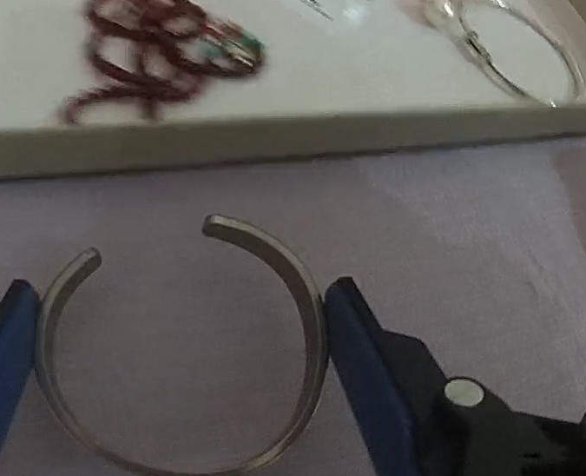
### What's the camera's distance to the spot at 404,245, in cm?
about 16.1 centimetres

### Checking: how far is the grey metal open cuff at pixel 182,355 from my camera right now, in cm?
about 12.9 centimetres

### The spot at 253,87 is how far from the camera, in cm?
about 17.1 centimetres

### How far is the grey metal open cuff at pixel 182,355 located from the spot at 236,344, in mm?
about 14 millimetres

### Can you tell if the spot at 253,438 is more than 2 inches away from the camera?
yes

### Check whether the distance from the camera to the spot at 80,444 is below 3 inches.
no

